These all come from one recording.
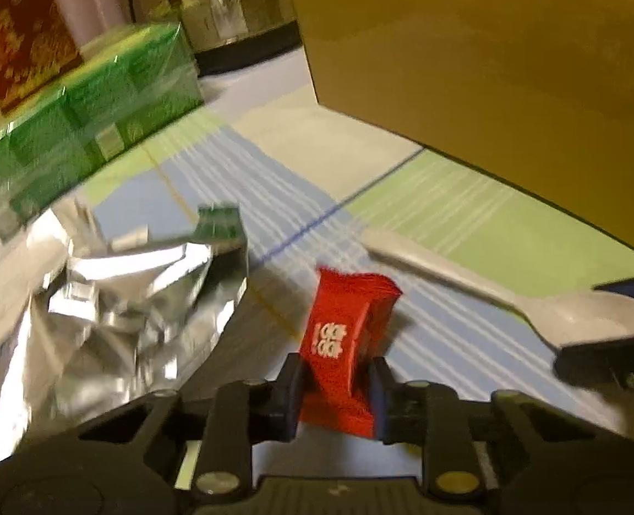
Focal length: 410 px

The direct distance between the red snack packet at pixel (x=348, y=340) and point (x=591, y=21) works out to 17 centimetres.
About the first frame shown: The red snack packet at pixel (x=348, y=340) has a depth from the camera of 14 centimetres.
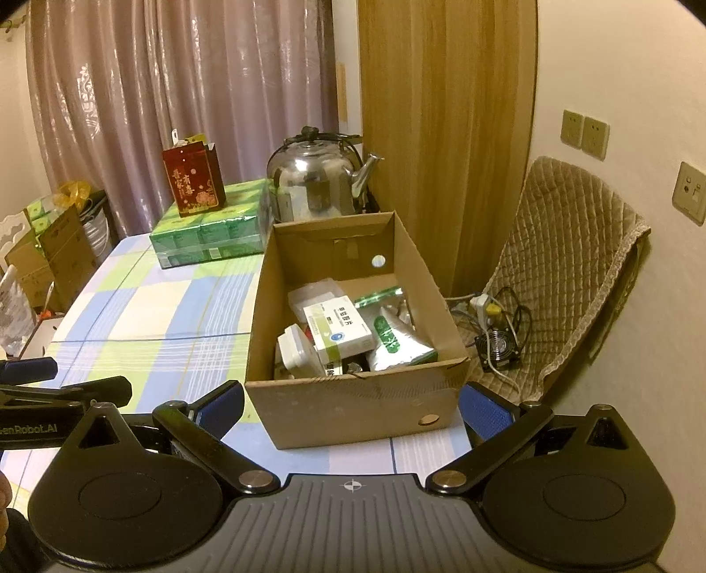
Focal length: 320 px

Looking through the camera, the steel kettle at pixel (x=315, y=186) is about 69 centimetres away.
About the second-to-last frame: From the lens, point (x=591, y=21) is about 12 centimetres away.
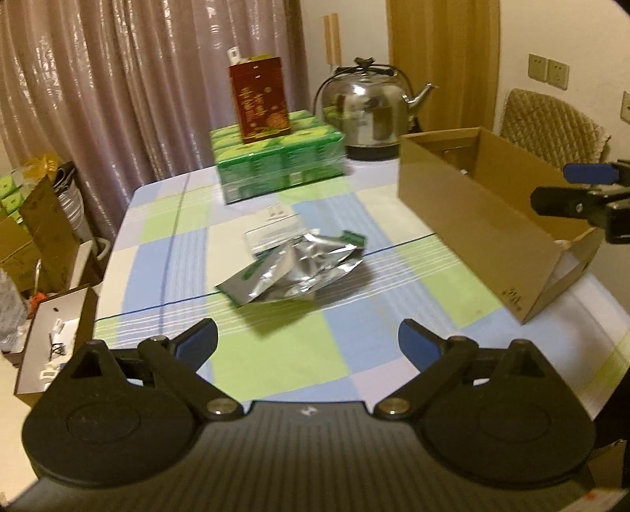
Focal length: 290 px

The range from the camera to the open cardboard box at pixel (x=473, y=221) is 35 centimetres.
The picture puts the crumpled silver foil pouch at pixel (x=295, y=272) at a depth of 35 centimetres.
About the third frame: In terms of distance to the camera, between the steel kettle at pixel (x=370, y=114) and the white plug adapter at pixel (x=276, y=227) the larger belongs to the steel kettle.
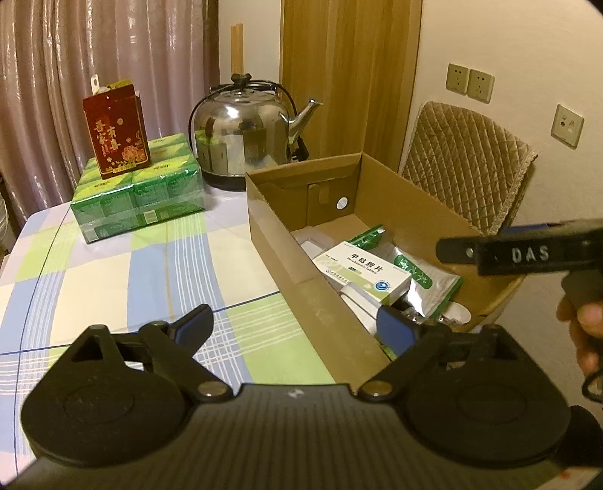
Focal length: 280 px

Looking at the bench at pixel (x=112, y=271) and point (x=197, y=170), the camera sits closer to the bench at pixel (x=112, y=271).
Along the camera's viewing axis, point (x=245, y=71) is 87 centimetres out.
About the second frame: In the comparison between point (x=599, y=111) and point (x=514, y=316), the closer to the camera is point (x=599, y=111).
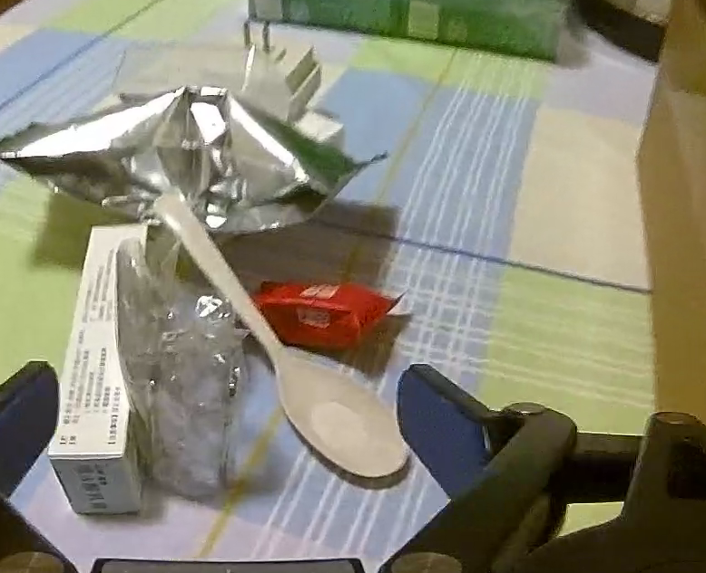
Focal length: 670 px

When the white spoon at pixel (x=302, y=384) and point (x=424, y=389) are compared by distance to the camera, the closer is point (x=424, y=389).
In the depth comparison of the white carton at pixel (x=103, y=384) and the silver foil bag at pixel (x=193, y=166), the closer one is the white carton.
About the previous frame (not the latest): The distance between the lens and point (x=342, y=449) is 4 centimetres.
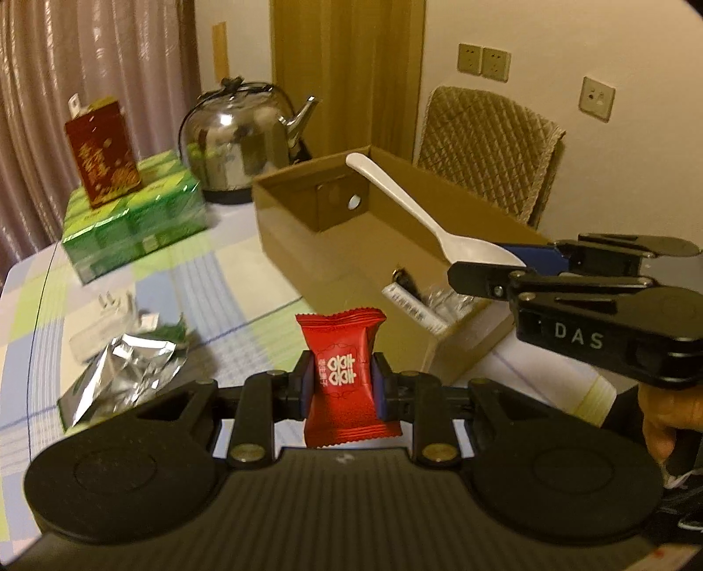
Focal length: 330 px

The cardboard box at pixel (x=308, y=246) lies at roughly 34 centimetres from the camera.
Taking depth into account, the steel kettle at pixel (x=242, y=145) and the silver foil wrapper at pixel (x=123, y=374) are 47 centimetres apart.
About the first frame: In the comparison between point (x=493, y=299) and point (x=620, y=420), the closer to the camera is point (x=620, y=420).
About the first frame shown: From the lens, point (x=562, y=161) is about 19 centimetres away.
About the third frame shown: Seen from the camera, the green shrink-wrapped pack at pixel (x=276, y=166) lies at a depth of 56 centimetres.
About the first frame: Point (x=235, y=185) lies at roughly 29 centimetres from the camera.
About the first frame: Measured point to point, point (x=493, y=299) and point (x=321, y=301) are 9 centimetres apart.
